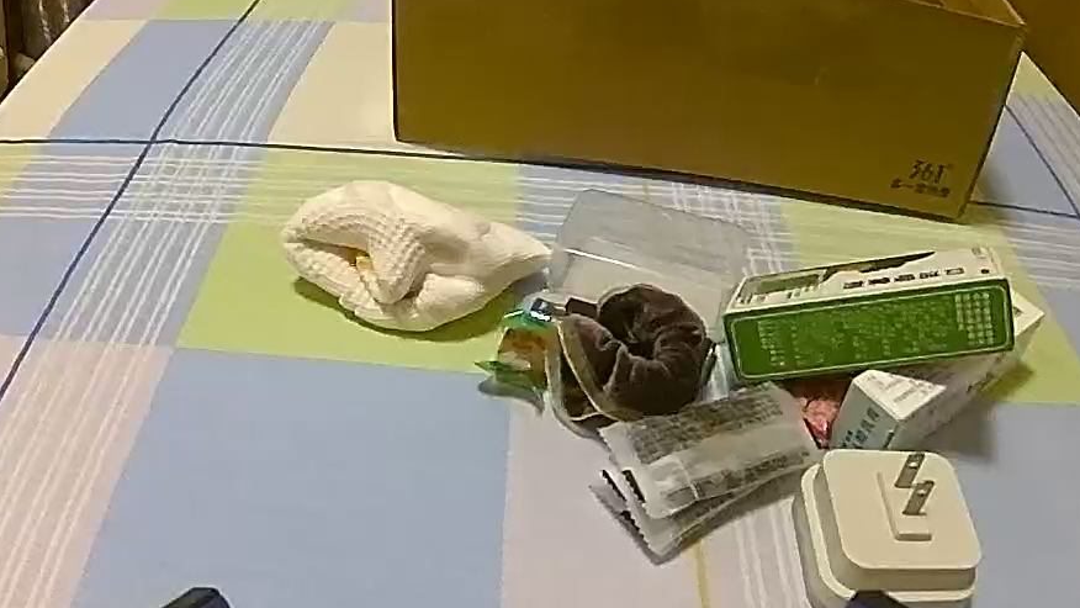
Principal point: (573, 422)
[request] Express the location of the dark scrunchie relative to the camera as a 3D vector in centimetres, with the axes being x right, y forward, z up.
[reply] (3.6, 34.8, 0.6)
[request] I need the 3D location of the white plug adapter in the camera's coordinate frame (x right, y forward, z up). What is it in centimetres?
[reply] (11.9, 29.7, -5.6)
